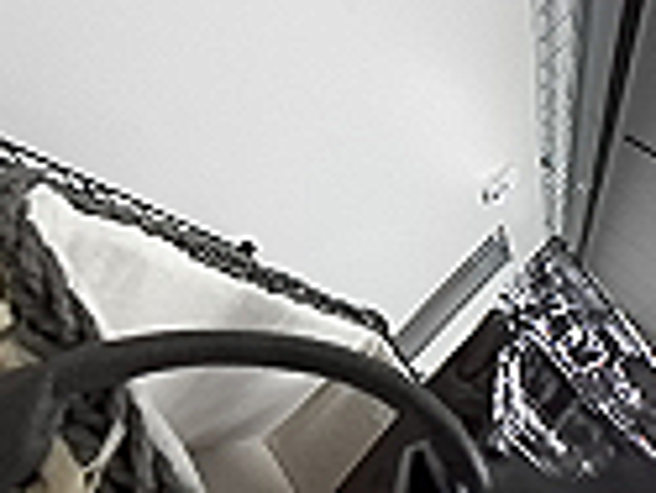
- the surface at (548, 112) z distance from camera: 1.30 m
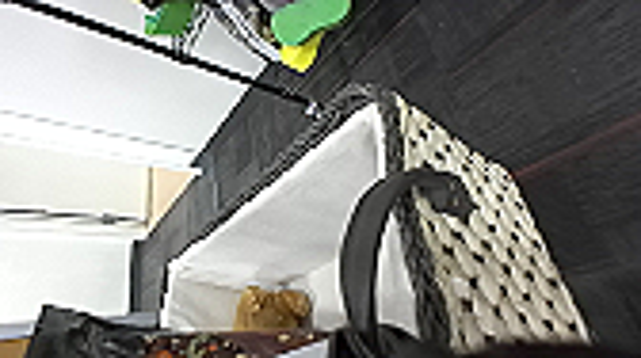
- the surface at (497, 123) z distance from camera: 0.61 m
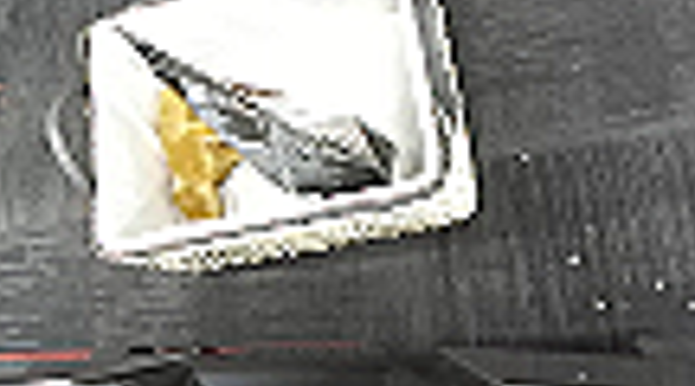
- the surface at (170, 183) z distance from camera: 0.70 m
